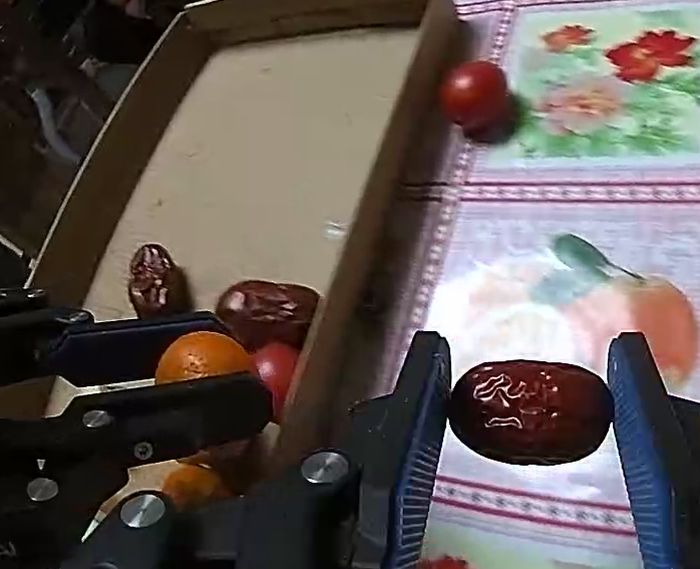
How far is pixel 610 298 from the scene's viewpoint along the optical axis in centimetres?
20.8

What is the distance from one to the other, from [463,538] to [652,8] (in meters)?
0.255

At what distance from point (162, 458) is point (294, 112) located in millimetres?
239

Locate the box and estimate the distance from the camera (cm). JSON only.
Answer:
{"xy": [269, 144], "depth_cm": 33.7}

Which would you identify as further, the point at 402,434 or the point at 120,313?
the point at 120,313

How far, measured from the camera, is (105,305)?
0.346 metres

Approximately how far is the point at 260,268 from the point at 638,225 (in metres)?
0.174

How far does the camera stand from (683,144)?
8.50 inches

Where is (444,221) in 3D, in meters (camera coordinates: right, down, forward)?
(0.041, -0.027, 0.263)

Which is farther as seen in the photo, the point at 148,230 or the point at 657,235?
the point at 148,230

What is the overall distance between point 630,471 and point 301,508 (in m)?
0.053

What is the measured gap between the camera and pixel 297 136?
1.081ft

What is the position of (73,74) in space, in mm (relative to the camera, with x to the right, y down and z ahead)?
(-444, -292, 850)

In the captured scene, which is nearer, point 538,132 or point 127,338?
point 127,338

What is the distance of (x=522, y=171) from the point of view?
0.252 meters

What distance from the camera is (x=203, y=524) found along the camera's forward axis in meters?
0.084

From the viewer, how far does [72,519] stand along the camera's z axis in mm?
113

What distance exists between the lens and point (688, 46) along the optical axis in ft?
0.765

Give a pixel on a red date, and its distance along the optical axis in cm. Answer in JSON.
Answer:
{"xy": [532, 411], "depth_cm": 11.2}
